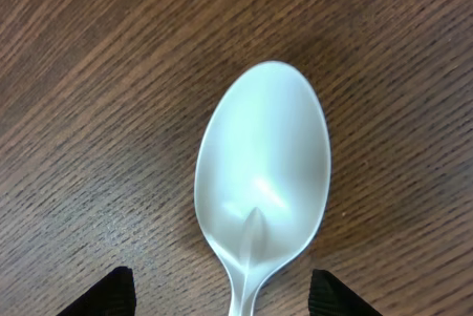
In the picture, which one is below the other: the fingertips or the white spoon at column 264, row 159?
The fingertips
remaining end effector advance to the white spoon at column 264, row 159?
About 0.7 inches
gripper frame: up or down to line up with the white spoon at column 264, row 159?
Up
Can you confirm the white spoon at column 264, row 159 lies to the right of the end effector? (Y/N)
Y
